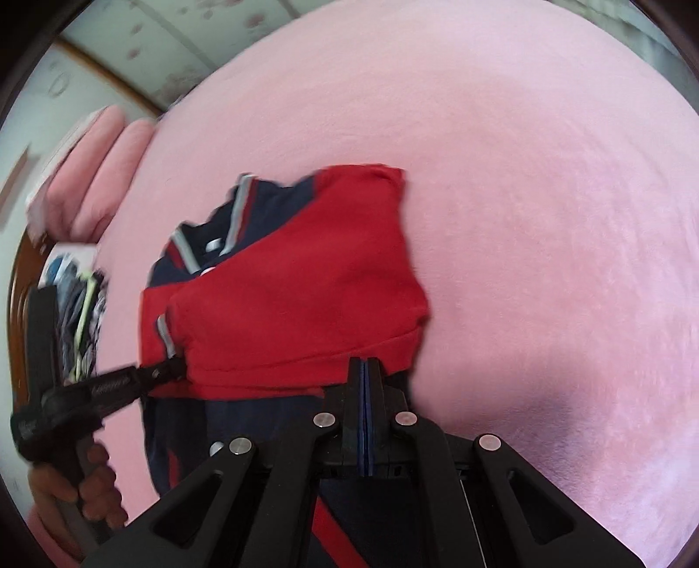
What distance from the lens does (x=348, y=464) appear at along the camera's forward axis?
0.211 ft

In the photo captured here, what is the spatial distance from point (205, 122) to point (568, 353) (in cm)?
59.3

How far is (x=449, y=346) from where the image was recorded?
0.114m

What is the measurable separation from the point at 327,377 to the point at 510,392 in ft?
0.288

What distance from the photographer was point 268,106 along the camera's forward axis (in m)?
0.260

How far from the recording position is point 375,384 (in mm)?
97

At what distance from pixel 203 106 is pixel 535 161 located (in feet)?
2.268

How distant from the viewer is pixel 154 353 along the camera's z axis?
0.204 metres

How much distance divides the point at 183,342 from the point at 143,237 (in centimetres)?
30.3

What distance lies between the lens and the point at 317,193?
0.553ft

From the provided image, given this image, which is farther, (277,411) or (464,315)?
(277,411)

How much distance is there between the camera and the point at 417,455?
63 mm

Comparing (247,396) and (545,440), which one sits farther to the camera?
(247,396)

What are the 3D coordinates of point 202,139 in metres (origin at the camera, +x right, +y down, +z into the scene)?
(-0.254, -0.266, 0.334)

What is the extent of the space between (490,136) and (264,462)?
20.0 cm

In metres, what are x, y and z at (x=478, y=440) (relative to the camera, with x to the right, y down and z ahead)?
(0.037, 0.043, 0.066)

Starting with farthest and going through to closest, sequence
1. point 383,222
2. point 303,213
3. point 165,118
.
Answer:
point 165,118 > point 303,213 > point 383,222

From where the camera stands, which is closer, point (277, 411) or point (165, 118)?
point (277, 411)

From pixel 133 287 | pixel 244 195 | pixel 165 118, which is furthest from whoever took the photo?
pixel 165 118

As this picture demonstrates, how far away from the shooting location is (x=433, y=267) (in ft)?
0.415

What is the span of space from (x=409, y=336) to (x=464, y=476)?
67 millimetres

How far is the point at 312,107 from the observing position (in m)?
0.215

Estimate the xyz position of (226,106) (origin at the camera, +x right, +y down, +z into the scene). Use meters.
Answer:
(-0.230, -0.342, 0.345)
